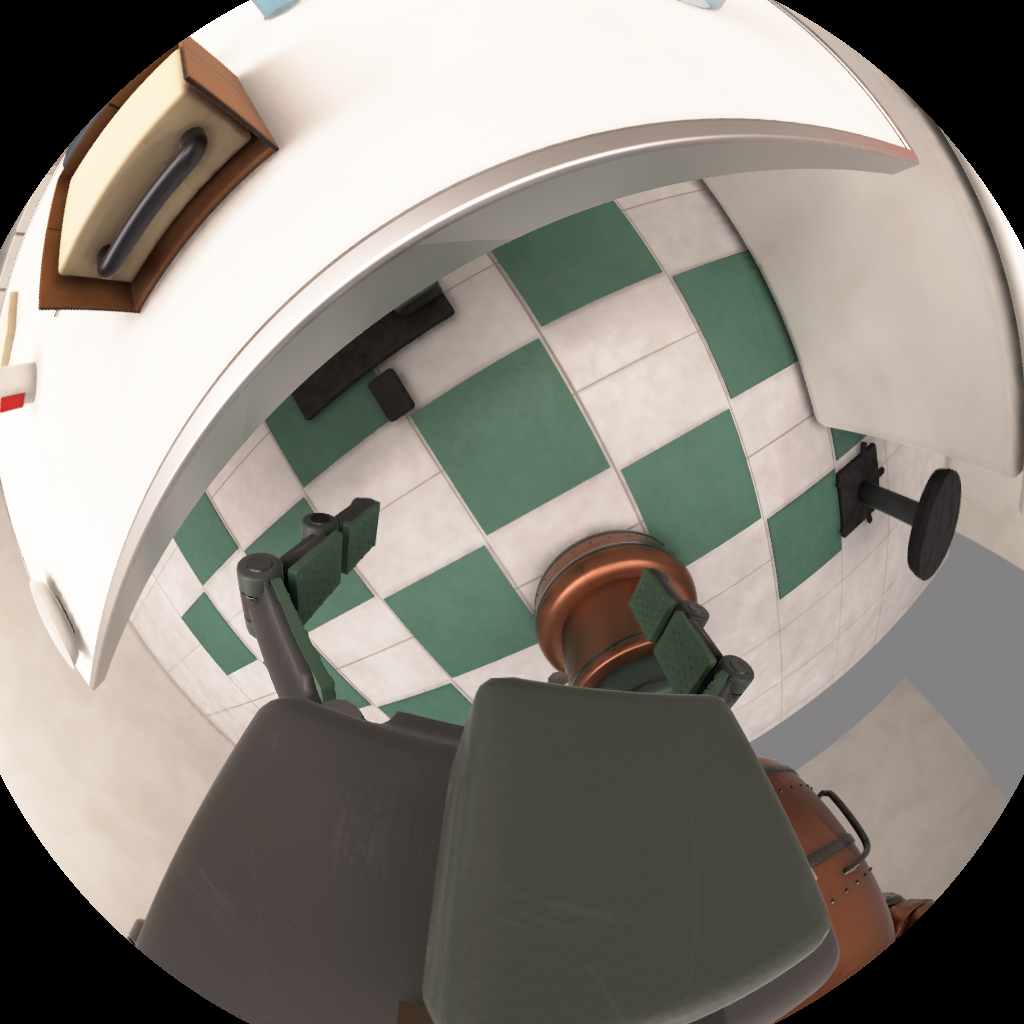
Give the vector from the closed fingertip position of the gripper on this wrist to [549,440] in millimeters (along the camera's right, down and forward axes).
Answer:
(106, -225, 794)

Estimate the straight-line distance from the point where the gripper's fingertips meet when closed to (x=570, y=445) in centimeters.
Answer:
84.3

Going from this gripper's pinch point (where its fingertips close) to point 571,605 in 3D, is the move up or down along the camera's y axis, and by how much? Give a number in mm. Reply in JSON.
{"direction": "down", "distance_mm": 232}

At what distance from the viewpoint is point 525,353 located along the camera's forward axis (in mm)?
888

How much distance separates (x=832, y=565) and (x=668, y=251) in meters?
1.495

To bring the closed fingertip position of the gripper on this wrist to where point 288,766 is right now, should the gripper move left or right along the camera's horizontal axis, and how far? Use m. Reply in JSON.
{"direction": "left", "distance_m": 0.028}

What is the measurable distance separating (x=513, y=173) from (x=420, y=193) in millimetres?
41

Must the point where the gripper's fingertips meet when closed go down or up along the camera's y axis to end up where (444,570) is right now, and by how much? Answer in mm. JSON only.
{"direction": "down", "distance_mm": 166}

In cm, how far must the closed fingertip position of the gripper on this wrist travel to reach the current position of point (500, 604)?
100.7

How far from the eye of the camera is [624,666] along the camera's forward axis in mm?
652

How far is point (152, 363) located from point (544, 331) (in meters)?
0.917

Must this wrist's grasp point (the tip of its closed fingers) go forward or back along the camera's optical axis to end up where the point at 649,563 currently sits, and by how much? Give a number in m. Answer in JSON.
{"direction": "forward", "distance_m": 0.708}

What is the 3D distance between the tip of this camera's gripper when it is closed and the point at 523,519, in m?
0.878

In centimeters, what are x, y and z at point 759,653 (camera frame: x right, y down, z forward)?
(117.1, 66.9, 125.4)

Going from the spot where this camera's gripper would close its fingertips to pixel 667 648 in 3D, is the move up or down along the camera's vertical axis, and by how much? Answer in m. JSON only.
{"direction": "down", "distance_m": 0.036}

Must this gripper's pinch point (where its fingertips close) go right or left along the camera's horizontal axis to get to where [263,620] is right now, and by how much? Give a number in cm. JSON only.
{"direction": "left", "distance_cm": 6.9}

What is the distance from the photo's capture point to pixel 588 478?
0.999m

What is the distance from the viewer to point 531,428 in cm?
95.5

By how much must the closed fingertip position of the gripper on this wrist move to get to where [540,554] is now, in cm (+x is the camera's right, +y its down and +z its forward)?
(9.0, 11.1, 91.4)

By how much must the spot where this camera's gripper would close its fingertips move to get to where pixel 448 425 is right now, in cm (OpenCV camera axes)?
(-18.0, -26.8, 78.2)
